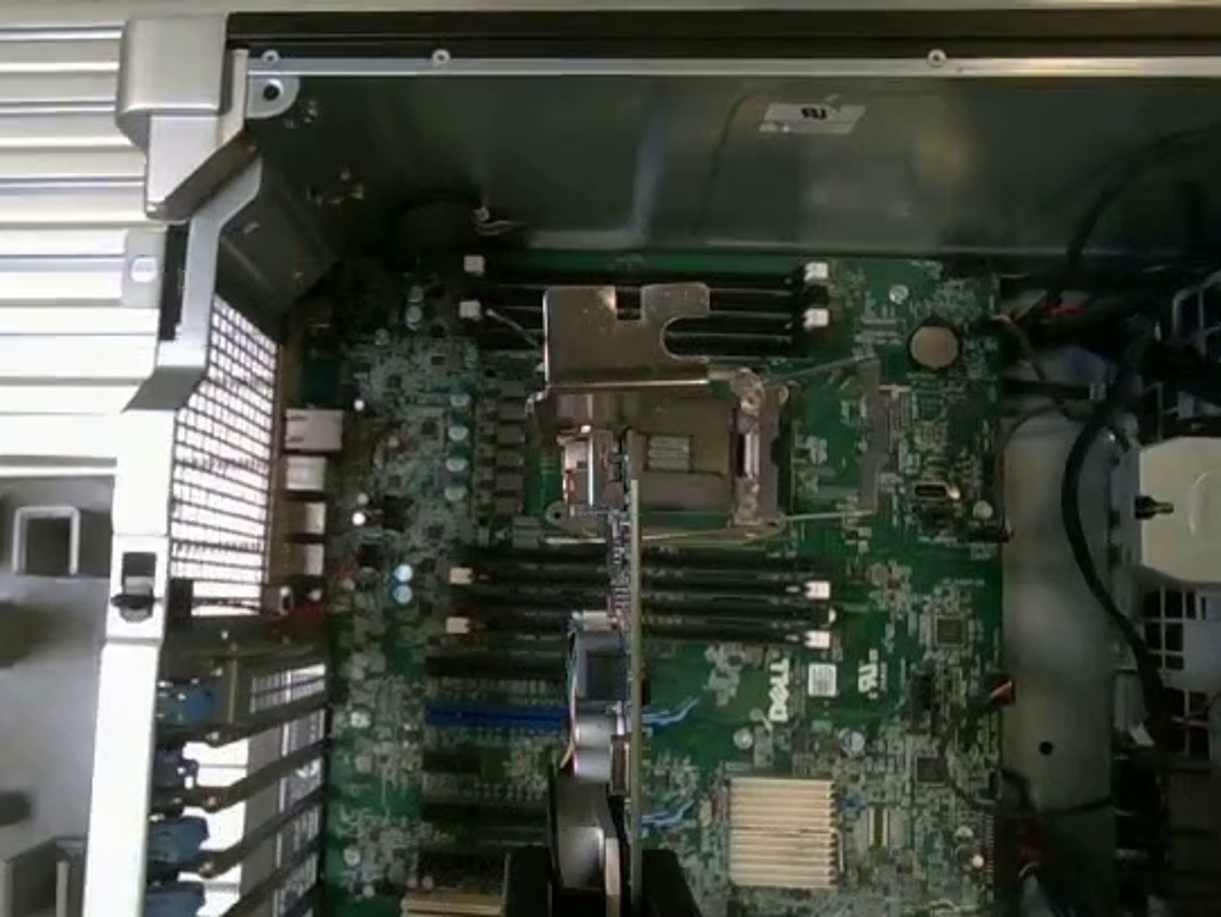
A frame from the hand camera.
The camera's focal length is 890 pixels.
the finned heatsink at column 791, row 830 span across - 5 centimetres.
